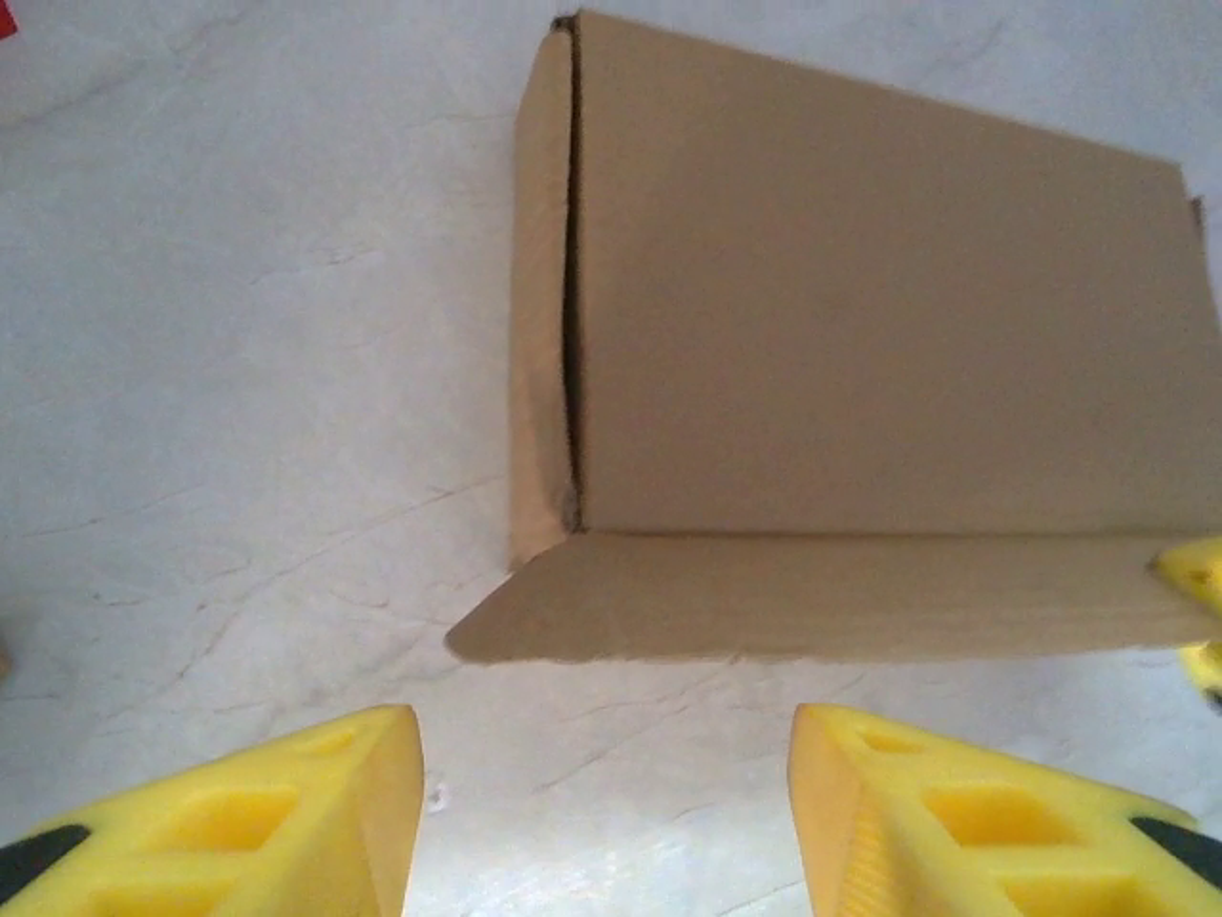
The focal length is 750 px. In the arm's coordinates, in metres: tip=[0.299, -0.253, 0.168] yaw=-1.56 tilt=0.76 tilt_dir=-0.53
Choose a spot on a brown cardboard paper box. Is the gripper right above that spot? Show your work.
Brown cardboard paper box: at (867, 358)
Going straight down, the gripper lands at: (384, 660)
Gap right in the picture ≈ 0.132 m
Gap up in the picture ≈ 0.092 m
Picture right, in the arm's axes = (cos(yaw), sin(yaw)) = (cos(-1.56), sin(-1.56)) = (0.011, -1.000)
Picture up, in the arm's axes = (-sin(yaw), cos(yaw)) = (1.000, 0.011)
Move = gap right * picture right + gap up * picture up = 0.132 * (0.011, -1.000) + 0.092 * (1.000, 0.011) = (0.093, -0.131) m
Target = tip + move = (0.299, -0.253) + (0.093, -0.131) = (0.392, -0.384) m
Length of the move = sqrt(0.093^2 + (-0.131)^2) = 0.161 m
Lined up (within 0.02 m)? 0.161 >= 0.02, so no
